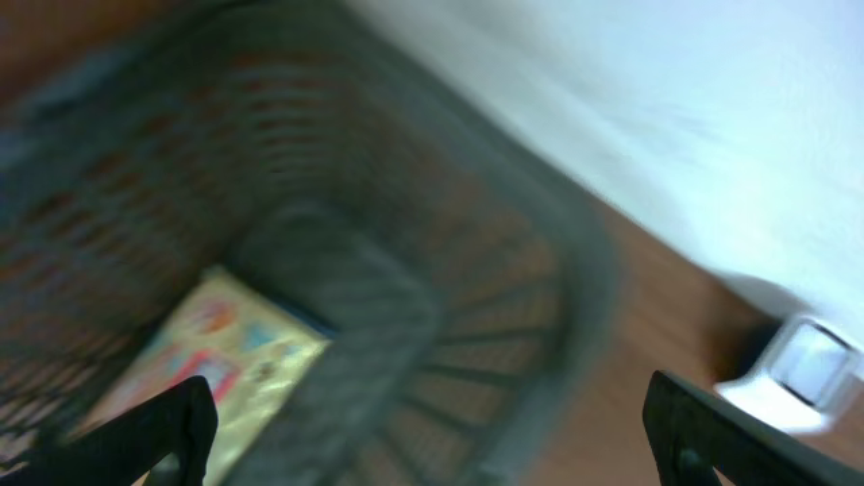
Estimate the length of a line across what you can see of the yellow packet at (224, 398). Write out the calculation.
True size ≈ 12.4 cm
Endpoints: (154, 342), (263, 429)
Apparent size = √((263 - 154)² + (429 - 342)²) = 139 px
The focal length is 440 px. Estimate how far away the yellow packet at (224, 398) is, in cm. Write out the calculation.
Distance = focal length × true size / apparent size = 440 × 12.4 / 139 = 39.3 cm
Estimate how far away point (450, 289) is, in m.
0.432
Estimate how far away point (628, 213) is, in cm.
60.0
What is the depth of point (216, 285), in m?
0.418
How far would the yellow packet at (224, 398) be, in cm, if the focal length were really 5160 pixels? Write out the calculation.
Distance = focal length × true size / apparent size = 5160 × 12.4 / 139 = 460.3 cm
